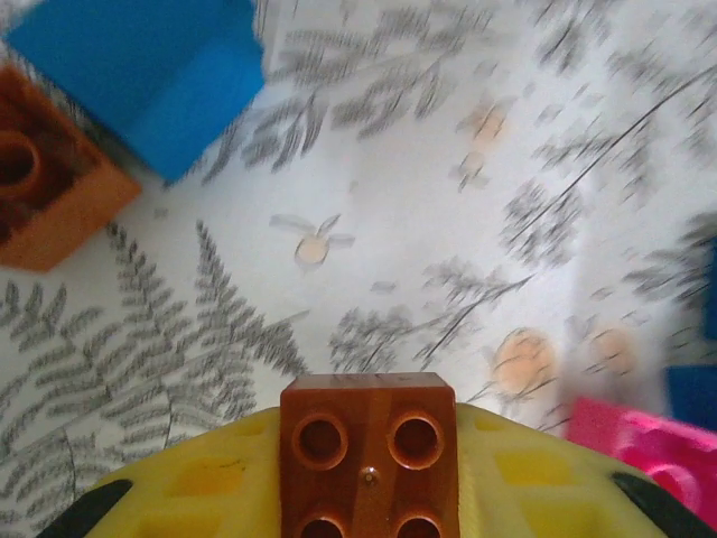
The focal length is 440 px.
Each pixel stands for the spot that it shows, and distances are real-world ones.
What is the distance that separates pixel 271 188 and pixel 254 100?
0.085 feet

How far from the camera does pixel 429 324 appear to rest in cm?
11.8

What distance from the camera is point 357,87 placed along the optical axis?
0.125 meters

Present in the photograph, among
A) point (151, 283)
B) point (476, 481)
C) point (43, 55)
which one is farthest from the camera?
point (151, 283)

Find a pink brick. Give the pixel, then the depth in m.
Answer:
[644, 448], 0.101 m

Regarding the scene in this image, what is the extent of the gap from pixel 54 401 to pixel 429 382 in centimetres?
9.3

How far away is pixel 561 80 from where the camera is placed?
0.132m

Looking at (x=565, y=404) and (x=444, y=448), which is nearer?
(x=444, y=448)

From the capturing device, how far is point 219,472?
7.3cm

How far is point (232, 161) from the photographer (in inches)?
4.66

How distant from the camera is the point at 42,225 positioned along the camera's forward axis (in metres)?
0.091

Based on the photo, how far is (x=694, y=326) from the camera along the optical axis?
4.97 inches

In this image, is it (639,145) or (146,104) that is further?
(639,145)

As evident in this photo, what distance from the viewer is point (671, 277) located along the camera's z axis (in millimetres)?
127

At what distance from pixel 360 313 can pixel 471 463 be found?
0.184ft

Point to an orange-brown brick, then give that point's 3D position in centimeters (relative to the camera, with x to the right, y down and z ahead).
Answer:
[368,443], at (0.1, 3.0, 7.5)

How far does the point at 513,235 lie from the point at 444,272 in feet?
0.076

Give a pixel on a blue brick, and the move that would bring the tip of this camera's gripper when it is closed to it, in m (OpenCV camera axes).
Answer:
[157,79], offset (-0.043, -0.073, -0.006)

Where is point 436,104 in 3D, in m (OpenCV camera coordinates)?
(0.022, -0.048, 0.127)

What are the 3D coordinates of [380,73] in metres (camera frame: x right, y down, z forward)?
(0.005, -0.057, 0.126)
